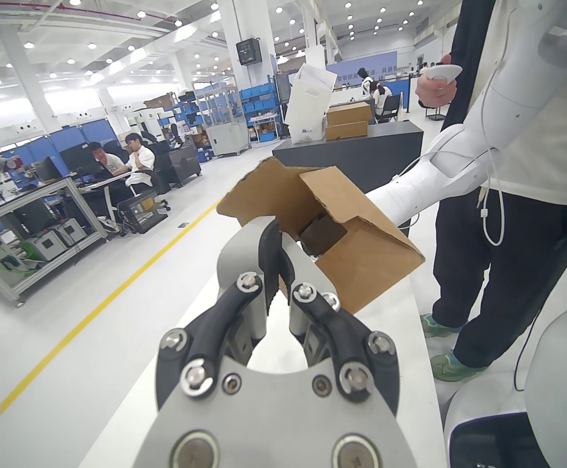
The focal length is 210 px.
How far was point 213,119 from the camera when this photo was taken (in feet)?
17.721

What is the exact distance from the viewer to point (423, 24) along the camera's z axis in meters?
5.175

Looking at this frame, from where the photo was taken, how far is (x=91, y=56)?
485.7cm

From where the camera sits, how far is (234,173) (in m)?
4.264

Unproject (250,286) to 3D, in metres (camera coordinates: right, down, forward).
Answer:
(-0.011, 0.020, 0.086)

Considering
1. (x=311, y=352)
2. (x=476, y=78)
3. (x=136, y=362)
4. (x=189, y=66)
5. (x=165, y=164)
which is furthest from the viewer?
(x=189, y=66)

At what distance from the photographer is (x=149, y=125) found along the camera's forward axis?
3853 mm

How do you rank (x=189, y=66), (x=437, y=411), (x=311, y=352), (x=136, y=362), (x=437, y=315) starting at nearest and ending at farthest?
(x=311, y=352) < (x=437, y=411) < (x=437, y=315) < (x=136, y=362) < (x=189, y=66)

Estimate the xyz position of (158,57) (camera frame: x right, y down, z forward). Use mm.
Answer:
(-3345, -5065, 5644)

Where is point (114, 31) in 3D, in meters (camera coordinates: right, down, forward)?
(-4.000, -5.045, 4.637)

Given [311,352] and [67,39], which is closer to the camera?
[311,352]

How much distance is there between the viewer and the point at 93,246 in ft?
8.825

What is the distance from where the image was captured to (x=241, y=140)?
574.0 centimetres

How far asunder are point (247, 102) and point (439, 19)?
5464 mm

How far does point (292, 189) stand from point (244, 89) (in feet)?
22.060

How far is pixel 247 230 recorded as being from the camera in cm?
11.1

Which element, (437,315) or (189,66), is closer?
(437,315)

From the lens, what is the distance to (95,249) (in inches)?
102.96

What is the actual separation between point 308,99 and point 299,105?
5.1 centimetres

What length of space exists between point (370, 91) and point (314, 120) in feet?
13.911

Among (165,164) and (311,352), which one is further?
(165,164)

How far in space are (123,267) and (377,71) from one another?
7.197 metres

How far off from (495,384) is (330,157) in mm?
1081
